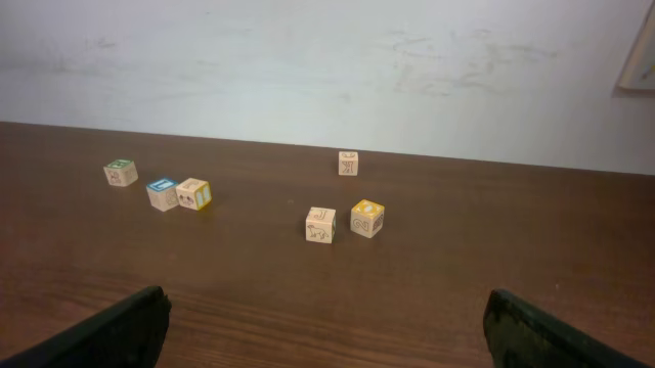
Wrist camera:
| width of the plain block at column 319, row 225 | 33 millimeters |
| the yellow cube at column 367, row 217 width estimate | 41 millimeters |
